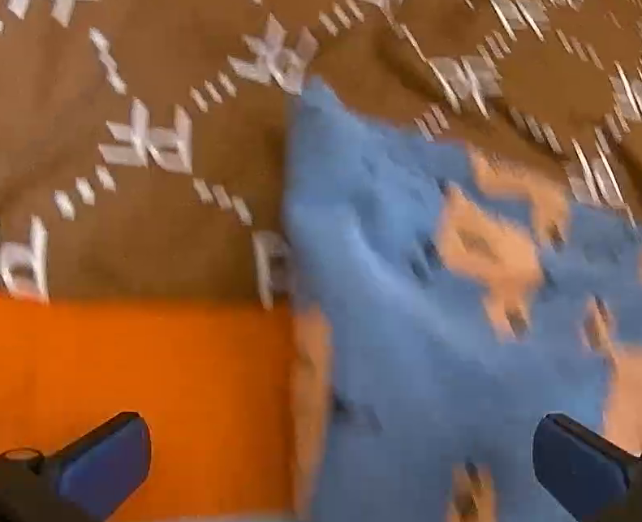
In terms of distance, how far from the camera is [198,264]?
19.7cm

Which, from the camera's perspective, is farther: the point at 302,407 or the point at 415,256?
the point at 415,256

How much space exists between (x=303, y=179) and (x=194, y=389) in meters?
0.073

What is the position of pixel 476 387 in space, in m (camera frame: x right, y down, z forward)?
(0.043, 0.035, 0.162)

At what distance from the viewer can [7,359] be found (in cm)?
14.8

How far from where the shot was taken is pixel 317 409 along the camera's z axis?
14.7cm

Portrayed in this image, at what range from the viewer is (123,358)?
17.0cm

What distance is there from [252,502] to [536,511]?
0.081m

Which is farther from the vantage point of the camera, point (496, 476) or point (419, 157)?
point (419, 157)

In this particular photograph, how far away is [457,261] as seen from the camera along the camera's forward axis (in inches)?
7.77

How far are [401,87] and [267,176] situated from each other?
0.288 feet

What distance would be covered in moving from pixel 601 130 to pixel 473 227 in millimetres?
122

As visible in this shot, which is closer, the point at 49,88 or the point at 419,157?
the point at 49,88

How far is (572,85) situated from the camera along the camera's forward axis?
280mm

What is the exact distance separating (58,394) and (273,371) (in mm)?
67

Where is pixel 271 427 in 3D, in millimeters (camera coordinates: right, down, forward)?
(-15, 49, 174)

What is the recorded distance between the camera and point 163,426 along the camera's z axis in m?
0.163

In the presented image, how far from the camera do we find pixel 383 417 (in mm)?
148

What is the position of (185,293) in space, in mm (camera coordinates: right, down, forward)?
(-44, 10, 191)

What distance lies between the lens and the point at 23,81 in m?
0.180

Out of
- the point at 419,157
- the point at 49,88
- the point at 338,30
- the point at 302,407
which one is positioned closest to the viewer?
the point at 302,407

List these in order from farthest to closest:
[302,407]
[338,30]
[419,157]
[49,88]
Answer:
[338,30], [419,157], [49,88], [302,407]

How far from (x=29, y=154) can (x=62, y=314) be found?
0.055 meters
